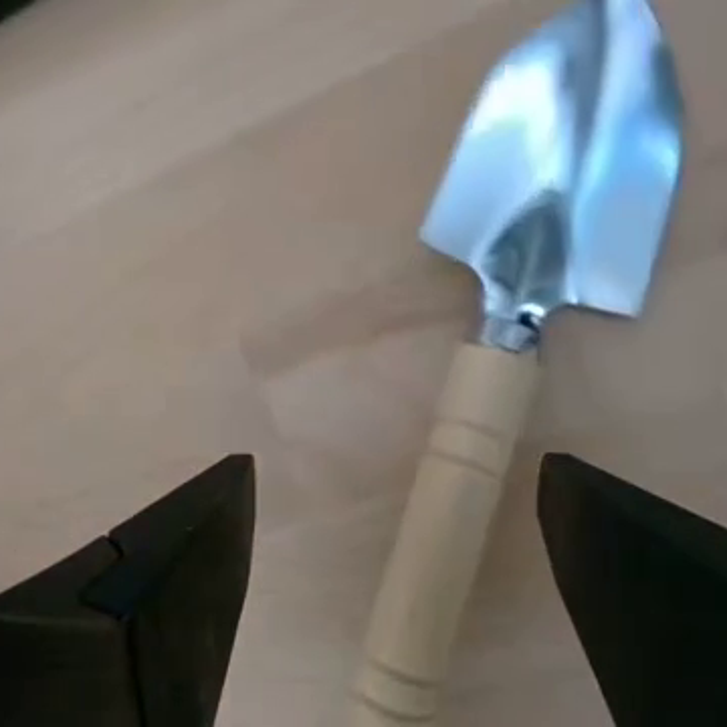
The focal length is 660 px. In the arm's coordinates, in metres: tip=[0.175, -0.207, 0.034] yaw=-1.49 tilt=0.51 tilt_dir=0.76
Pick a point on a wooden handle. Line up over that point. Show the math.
Wooden handle: at (485, 402)
Spot straight below the gripper: (432, 458)
Gap right in the picture ≈ 0.011 m
Gap up in the picture ≈ 0.012 m
Picture right, in the arm's axes = (cos(yaw), sin(yaw)) = (cos(-1.49), sin(-1.49)) = (0.081, -0.997)
Picture up, in the arm's axes = (-sin(yaw), cos(yaw)) = (0.997, 0.081)
Move = gap right × picture right + gap up × picture up = 0.011 × (0.081, -0.997) + 0.012 × (0.997, 0.081) = (0.013, -0.010) m
Target = tip + move = (0.175, -0.207) + (0.013, -0.010) = (0.188, -0.217) m
Length of the move = √(0.013² + (-0.010)²) = 0.016 m
Already lined up (within 0.02 m)? 0.016 < 0.02, so yes
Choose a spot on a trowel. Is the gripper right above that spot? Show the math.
Trowel: at (554, 198)
Spot straight below the gripper: (432, 458)
Gap right in the picture ≈ 0.026 m
Gap up in the picture ≈ 0.055 m
Picture right, in the arm's axes = (cos(yaw), sin(yaw)) = (cos(-1.49), sin(-1.49)) = (0.081, -0.997)
Picture up, in the arm's axes = (-sin(yaw), cos(yaw)) = (0.997, 0.081)
Move = gap right × picture right + gap up × picture up = 0.026 × (0.081, -0.997) + 0.055 × (0.997, 0.081) = (0.057, -0.021) m
Target = tip + move = (0.175, -0.207) + (0.057, -0.021) = (0.232, -0.228) m
Length of the move = √(0.057² + (-0.021)²) = 0.061 m
Lined up (within 0.02 m)? 0.061 ≥ 0.02, so no
